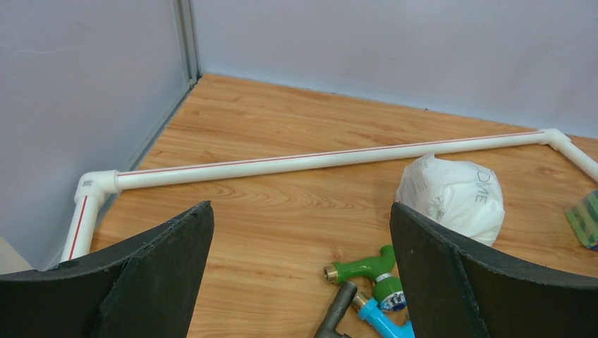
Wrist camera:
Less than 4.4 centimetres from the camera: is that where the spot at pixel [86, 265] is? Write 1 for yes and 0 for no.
0
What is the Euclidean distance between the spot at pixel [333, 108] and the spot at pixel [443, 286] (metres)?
roughly 0.590 metres
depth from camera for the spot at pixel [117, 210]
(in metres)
roughly 0.415 metres
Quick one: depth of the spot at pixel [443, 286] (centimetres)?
roughly 9.3 centimetres
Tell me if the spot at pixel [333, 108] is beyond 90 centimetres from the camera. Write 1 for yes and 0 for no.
0
